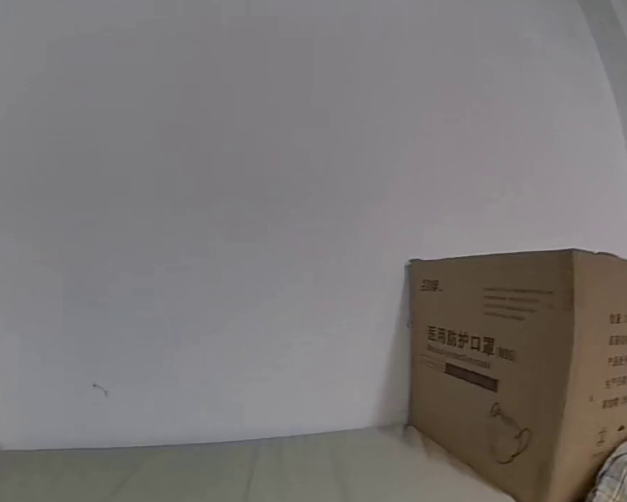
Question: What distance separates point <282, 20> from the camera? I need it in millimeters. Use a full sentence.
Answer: Looking through the camera, point <282, 20> is about 1203 mm away.

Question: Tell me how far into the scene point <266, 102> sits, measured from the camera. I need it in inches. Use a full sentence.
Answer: Point <266, 102> sits 45.4 in from the camera.

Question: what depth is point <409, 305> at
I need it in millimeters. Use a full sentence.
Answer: The distance between the lens and point <409, 305> is 1221 mm.

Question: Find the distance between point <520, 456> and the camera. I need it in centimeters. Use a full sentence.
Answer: The estimated depth of point <520, 456> from the camera is 70.8 cm.

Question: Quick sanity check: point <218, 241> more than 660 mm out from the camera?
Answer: yes

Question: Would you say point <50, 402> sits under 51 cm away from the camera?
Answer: no

